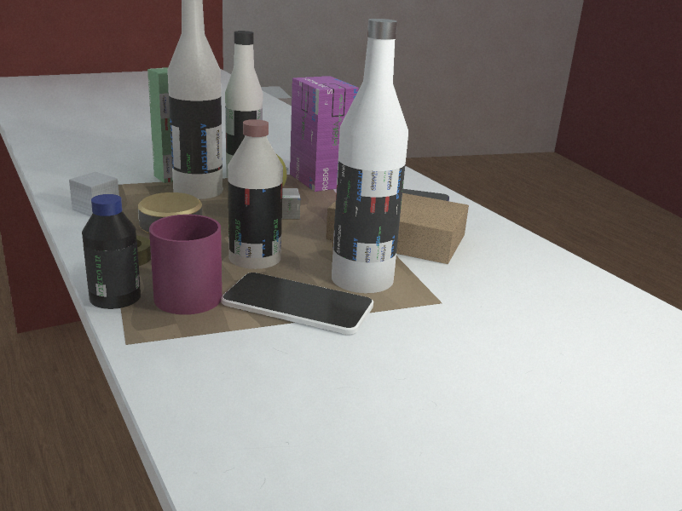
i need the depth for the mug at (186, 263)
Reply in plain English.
Around 72.1 centimeters.
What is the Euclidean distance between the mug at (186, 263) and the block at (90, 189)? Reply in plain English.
Close to 31.0 centimeters.
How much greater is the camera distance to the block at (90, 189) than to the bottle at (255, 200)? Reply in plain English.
by 13.5 centimeters
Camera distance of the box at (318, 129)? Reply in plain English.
That's 107.1 centimeters.
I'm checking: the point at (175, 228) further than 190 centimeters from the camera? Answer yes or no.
no
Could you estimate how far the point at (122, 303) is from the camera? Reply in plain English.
Looks like 75.0 centimeters.
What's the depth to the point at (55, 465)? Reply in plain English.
It's about 155.3 centimeters away.
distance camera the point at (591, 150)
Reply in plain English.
Roughly 378.7 centimeters.
